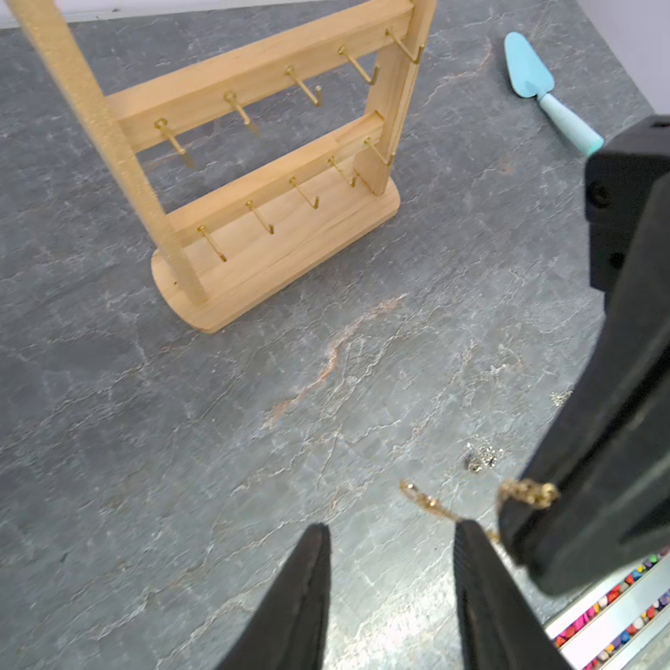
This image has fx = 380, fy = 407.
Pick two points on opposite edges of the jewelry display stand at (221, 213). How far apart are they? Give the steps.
Real size ≈ 19.7 cm
Edge pixels: (221, 54), (221, 328)
Size in the image = 328 − 54 = 274 px
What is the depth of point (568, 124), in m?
0.50
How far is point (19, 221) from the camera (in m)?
0.33
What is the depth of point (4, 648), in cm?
24.7
